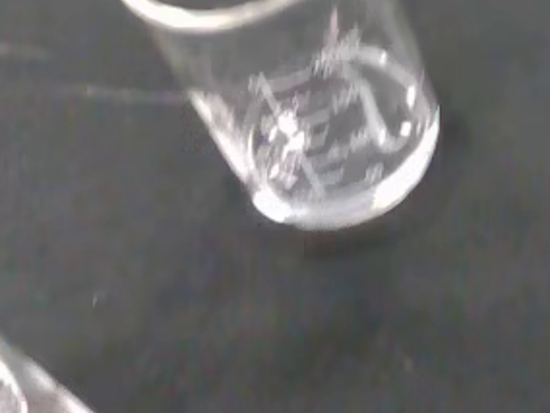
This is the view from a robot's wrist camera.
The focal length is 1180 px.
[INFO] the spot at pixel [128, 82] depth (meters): 0.408
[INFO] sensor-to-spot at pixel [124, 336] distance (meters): 0.351
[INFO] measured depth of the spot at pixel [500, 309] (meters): 0.317
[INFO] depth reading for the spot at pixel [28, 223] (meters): 0.387
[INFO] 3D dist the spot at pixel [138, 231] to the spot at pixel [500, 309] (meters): 0.117
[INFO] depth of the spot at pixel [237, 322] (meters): 0.340
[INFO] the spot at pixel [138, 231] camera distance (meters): 0.371
